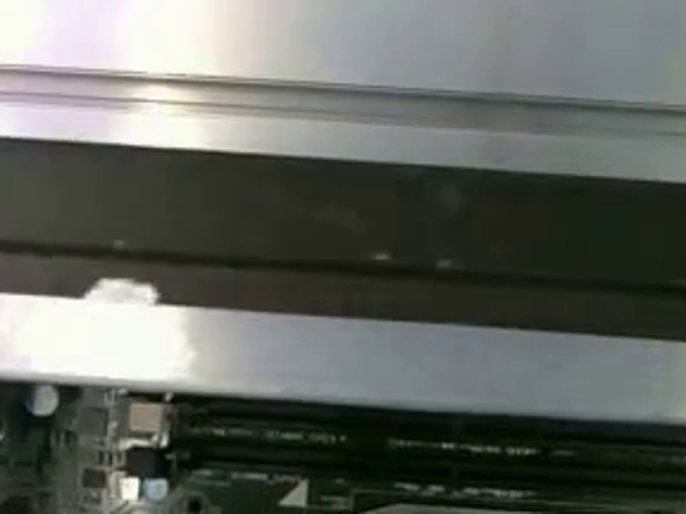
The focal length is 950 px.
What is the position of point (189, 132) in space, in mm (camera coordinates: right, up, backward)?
(-40, 33, -252)

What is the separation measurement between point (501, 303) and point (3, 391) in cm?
18.0

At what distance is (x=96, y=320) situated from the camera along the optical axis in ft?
0.241

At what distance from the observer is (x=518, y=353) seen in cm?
7.2

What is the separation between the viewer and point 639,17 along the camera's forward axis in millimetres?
244

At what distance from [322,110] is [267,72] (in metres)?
0.017

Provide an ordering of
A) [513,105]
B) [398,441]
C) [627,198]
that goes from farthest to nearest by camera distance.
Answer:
[513,105] > [398,441] > [627,198]

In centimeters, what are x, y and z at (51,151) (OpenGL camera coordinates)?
(-2.2, 0.8, -7.3)

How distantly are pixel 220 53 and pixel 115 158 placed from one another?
184 millimetres

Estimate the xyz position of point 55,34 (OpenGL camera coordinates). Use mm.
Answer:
(-75, 59, -252)

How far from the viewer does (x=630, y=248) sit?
0.231 ft

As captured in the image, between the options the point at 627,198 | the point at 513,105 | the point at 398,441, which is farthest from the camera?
the point at 513,105

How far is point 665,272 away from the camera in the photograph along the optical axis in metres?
0.070

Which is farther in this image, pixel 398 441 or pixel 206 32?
pixel 206 32

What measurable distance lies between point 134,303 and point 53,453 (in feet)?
0.542

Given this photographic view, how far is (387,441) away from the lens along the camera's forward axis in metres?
0.219

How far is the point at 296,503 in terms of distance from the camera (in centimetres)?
22.2

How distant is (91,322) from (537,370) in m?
0.034

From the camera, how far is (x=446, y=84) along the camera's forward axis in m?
0.249

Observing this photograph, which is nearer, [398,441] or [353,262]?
[353,262]

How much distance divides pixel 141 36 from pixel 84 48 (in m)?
0.015

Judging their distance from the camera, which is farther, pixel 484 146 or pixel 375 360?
pixel 484 146

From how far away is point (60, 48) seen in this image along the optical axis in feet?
0.826
